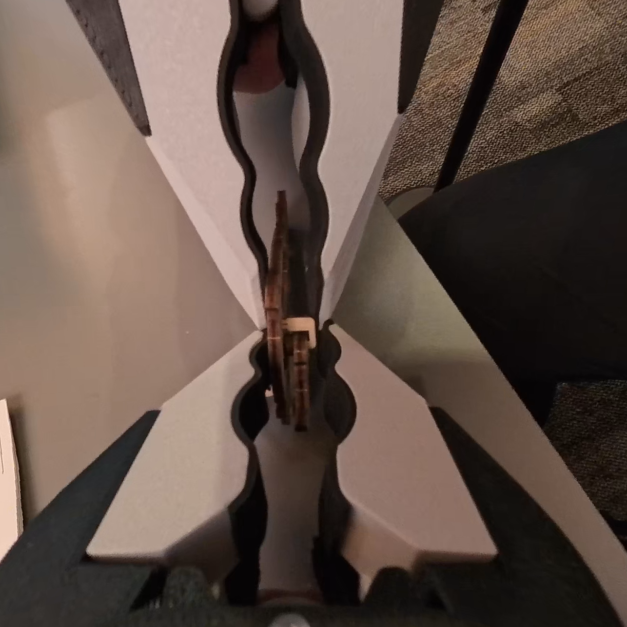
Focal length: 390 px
1. How far from the spot at pixel (5,63) is the spot at pixel (26,414)? Use cm.
About 20.6 centimeters.
2. Checking: how far is the spot at pixel (293,347) from my camera right now? Use cm.
About 13.0 centimeters.
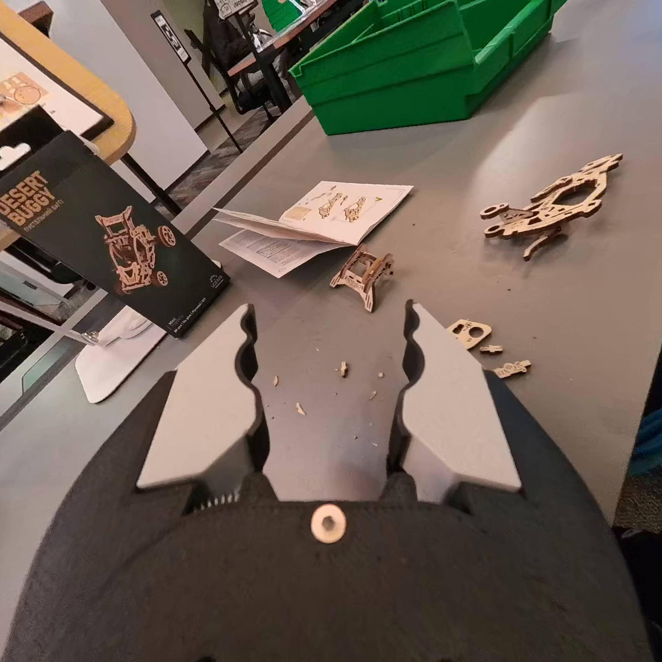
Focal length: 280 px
3. How far from the spot at pixel (141,359) is the spot at pixel (359,187)? Use cm.
About 33.0 centimeters.
4. Checking: how far is the spot at pixel (234,158) from my camera right now? Use cm.
About 361.9 centimeters.
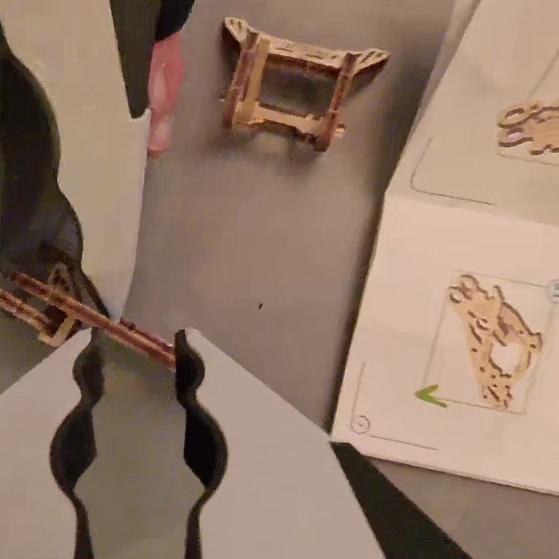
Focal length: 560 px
5. How far from the spot at pixel (413,1) is the spot at pixel (535,368)? Use cm.
About 13.2 centimeters.
6. Checking: how far is the spot at pixel (202,515) from my camera right now? Use cm.
About 7.5 centimeters.
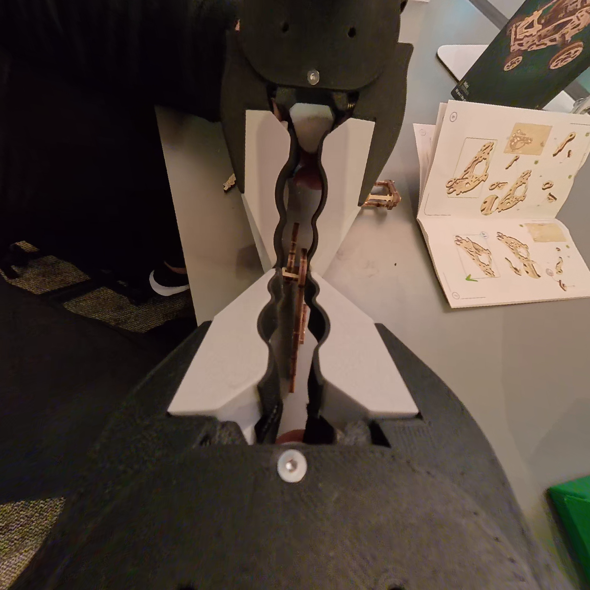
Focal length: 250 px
7. How far from the spot at pixel (449,12) is the spot at pixel (506,382)? Use cm.
About 61.5 centimeters.
8. Checking: how far is the spot at pixel (449,12) from my camera right now? Use cm.
About 42.8 centimeters.
